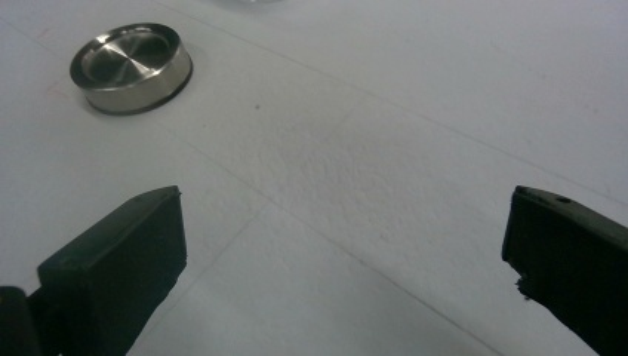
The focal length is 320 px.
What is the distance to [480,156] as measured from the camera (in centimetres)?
16.9

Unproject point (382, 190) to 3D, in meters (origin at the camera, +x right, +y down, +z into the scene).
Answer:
(0.035, 0.006, 0.162)

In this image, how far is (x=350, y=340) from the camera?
12.7 cm

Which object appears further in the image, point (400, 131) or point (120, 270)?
point (400, 131)

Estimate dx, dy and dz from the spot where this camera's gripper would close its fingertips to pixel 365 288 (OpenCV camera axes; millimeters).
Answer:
(13, 39, 25)

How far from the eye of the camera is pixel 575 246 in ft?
0.222

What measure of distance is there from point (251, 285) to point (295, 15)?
8.23 inches

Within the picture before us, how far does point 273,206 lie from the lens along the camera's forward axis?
0.530ft

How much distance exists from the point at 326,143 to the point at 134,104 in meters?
0.122

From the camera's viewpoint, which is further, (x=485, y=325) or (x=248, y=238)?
(x=248, y=238)

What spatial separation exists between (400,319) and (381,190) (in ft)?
0.198

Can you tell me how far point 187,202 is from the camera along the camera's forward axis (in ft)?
0.547

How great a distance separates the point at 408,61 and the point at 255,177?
0.421 ft

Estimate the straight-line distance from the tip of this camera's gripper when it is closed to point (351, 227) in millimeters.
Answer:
44

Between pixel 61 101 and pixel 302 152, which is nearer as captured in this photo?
pixel 302 152

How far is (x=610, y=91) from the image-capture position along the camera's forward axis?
187mm

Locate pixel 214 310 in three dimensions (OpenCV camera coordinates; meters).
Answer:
(-0.042, 0.056, 0.137)

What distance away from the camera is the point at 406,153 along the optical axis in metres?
0.173

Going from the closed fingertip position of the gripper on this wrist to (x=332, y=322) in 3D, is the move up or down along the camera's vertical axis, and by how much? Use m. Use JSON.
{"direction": "down", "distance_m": 0.050}

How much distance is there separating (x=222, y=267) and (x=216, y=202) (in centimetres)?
3.5

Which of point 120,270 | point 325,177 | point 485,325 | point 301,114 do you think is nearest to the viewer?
point 120,270

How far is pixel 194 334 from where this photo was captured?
133 mm

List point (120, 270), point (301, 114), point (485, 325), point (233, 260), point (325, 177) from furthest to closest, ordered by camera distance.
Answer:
point (301, 114) > point (325, 177) > point (233, 260) > point (485, 325) > point (120, 270)

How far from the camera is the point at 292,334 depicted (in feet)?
0.425

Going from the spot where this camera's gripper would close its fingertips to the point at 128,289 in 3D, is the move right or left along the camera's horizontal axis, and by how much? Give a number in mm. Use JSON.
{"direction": "left", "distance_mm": 45}

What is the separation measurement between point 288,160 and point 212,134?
51mm

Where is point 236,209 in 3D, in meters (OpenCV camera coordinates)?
(-0.039, 0.016, 0.162)
